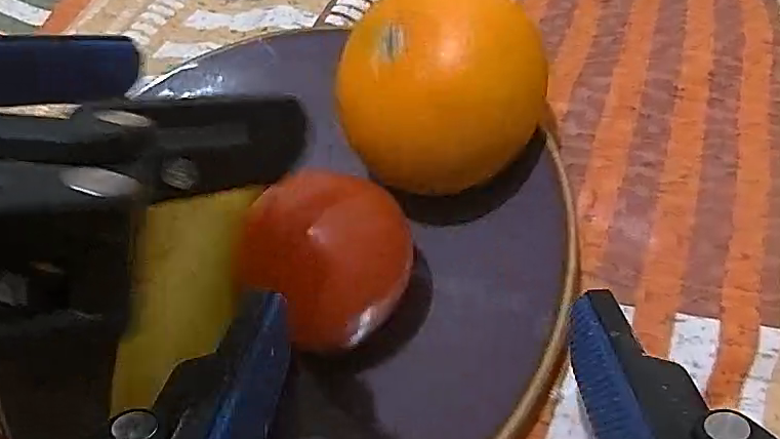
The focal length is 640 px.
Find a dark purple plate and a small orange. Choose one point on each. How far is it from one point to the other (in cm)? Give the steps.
Dark purple plate: at (383, 437), depth ≈ 14.4 cm
Small orange: at (441, 76), depth ≈ 16.1 cm
Difference in the image plane ≈ 9.0 cm
Depth difference = 16.1 - 14.4 = 1.7 cm
Straight-line distance = √(difference in the image plane² + depth difference²) = √(9.0² + 1.7²) = 9.2 cm
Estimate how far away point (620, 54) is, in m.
0.225
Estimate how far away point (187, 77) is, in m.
0.237
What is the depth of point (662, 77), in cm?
21.3
